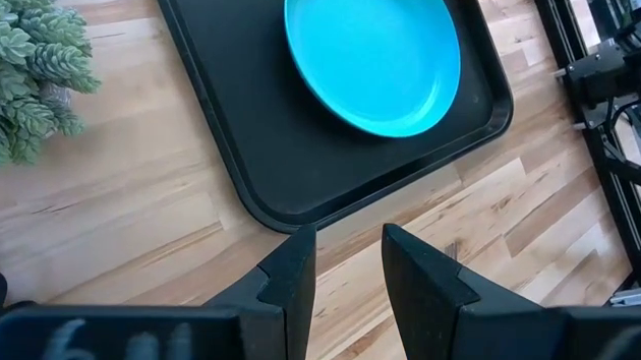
<question>hey which is further back, the point at 614,133 or the point at 405,106</question>
<answer>the point at 614,133</answer>
<question>hey which is further back, the point at 382,77 or the point at 42,101</question>
<answer>the point at 382,77</answer>
<question>hey which is further back, the point at 417,243 or the point at 225,179</question>
<answer>the point at 225,179</answer>
<question>Measure the point at 417,243 to the point at 42,101, straight line.</question>
<answer>~249 millimetres</answer>
<question>What is the depth value of the point at 248,228?</question>
<answer>~339 millimetres</answer>
<question>Using depth, how far is the point at 382,77 from the point at 225,179?</question>
<answer>~238 millimetres</answer>
